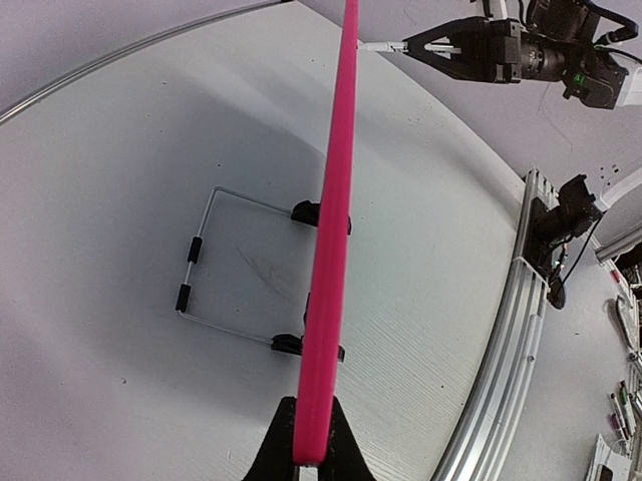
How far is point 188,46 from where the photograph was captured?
49.5 cm

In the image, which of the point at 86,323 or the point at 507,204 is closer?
the point at 86,323

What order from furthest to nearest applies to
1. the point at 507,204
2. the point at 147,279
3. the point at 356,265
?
1. the point at 507,204
2. the point at 356,265
3. the point at 147,279

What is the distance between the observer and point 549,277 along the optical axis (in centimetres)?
53.9

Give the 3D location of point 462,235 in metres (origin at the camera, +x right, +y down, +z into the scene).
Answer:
(0.239, 0.003, 0.508)

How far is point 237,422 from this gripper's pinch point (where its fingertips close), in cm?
23.7

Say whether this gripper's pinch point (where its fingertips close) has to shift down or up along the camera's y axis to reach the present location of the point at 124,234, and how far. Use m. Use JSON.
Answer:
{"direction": "up", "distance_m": 0.051}

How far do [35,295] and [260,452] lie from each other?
1.080 feet

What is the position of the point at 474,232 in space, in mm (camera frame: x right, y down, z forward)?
(269, -2, 523)

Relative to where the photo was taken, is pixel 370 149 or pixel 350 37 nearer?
pixel 350 37

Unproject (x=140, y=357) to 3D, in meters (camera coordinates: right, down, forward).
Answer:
(-0.160, 0.115, 0.278)

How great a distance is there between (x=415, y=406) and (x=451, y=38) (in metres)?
0.397

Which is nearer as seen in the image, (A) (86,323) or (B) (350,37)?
(B) (350,37)

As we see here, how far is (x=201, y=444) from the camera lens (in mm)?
260

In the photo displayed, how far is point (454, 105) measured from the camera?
710mm

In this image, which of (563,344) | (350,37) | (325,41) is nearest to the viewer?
(350,37)

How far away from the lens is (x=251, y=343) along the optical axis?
1.062ft

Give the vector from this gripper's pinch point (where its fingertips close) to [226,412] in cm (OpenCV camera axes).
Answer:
(-8.1, 11.5, 18.9)

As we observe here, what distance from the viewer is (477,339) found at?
42.7 centimetres

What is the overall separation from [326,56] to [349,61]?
1.919 feet

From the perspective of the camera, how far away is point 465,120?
2.360ft

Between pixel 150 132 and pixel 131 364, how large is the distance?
0.926 feet

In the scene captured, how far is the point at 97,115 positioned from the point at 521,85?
0.783 meters

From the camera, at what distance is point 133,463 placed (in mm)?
229

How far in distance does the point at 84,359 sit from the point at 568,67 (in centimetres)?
57.9

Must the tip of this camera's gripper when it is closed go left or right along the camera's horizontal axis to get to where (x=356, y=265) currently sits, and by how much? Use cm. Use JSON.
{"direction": "right", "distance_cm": 5.3}

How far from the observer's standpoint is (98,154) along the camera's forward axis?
1.155ft
